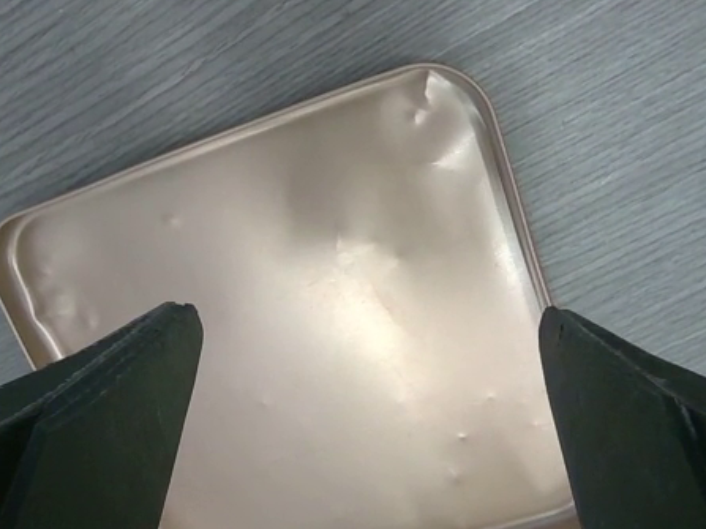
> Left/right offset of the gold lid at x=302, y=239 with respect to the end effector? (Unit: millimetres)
left 24 millimeters
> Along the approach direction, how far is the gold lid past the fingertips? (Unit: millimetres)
approximately 58 millimeters
